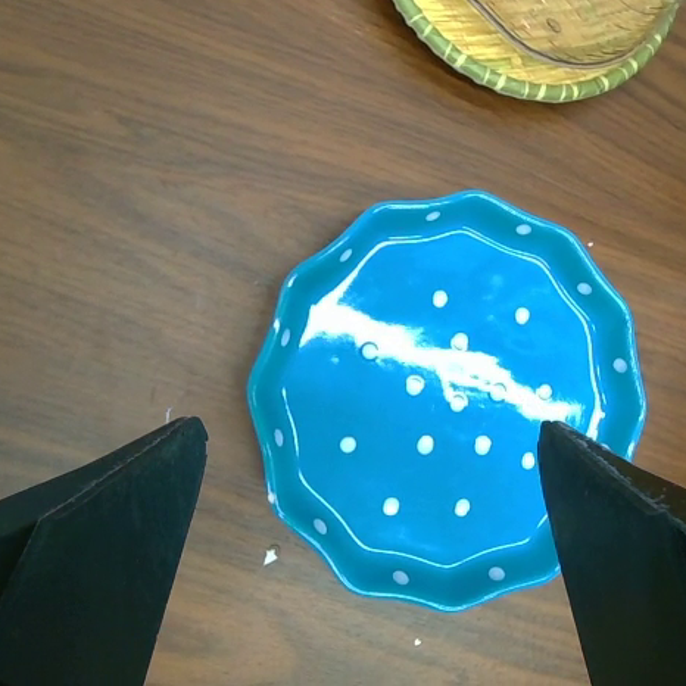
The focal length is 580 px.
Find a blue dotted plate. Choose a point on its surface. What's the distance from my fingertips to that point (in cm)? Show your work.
Where the fingertips would meet: pixel (370, 432), depth ≈ 14.8 cm
Blue dotted plate: pixel (457, 321), depth ≈ 28.5 cm
Ahead = object depth - fingertip depth = 28.5 - 14.8 = 13.7 cm
Right of the fingertips ≈ 3.5 cm
Down from the fingertips ≈ -3.2 cm
Total distance = √(ahead² + right² + down²) = √(13.7² + 3.5² + (-3.2)²) = 14.5 cm
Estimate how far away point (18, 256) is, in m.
0.24
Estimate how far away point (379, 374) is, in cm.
27.4
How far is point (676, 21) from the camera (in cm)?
33.4
